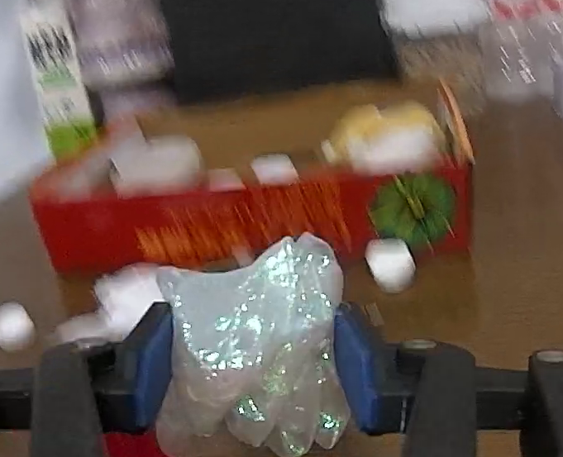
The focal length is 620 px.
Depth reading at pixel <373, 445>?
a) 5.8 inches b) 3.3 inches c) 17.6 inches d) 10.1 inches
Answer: d) 10.1 inches
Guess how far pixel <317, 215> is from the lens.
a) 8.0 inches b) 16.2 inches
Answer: b) 16.2 inches
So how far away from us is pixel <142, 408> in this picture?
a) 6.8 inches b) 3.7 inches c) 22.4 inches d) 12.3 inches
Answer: b) 3.7 inches
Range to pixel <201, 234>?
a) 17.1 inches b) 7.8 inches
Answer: a) 17.1 inches
